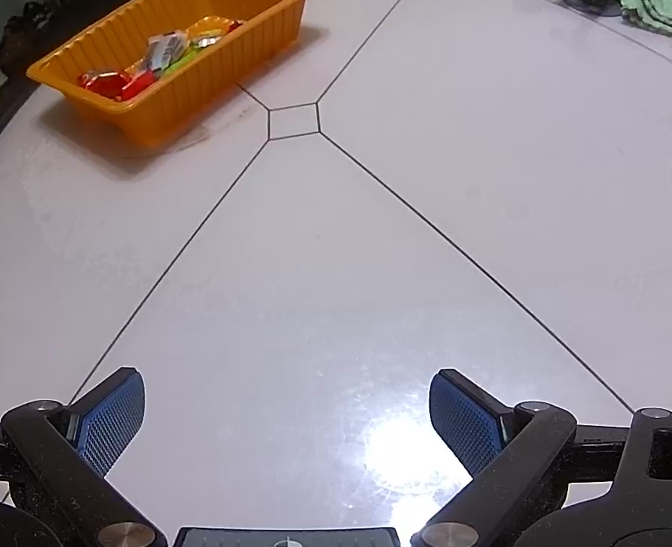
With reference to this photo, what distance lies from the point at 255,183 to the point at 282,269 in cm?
9.5

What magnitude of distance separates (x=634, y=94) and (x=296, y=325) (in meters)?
0.387

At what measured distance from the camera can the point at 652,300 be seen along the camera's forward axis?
0.326m

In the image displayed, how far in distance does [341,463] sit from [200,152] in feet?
1.005

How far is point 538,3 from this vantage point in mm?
580

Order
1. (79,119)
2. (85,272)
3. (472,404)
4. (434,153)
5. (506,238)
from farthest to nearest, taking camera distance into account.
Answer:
(79,119)
(434,153)
(85,272)
(506,238)
(472,404)

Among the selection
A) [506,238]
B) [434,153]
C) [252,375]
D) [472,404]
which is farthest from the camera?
[434,153]

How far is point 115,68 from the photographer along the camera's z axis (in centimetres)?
57.7

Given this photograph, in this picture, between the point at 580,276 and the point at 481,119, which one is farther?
the point at 481,119

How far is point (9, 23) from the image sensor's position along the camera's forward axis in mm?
2416

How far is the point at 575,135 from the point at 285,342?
0.297 m

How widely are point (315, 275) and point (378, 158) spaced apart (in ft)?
0.404

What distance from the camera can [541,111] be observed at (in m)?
0.453

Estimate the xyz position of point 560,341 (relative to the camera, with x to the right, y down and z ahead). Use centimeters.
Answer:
(13.9, 4.3, 32.2)

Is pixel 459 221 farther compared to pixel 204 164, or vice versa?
pixel 204 164

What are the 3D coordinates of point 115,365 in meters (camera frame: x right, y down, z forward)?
(-0.147, 0.064, 0.348)

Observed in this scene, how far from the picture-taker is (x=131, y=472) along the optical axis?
0.985 ft

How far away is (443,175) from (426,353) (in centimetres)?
15.5

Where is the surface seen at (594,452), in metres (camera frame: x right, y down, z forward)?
(0.045, 0.031, 0.085)

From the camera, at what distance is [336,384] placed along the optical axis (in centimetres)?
32.4

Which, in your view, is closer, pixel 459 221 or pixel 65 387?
pixel 65 387

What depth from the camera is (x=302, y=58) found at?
55.2cm

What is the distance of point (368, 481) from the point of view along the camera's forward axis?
0.286m
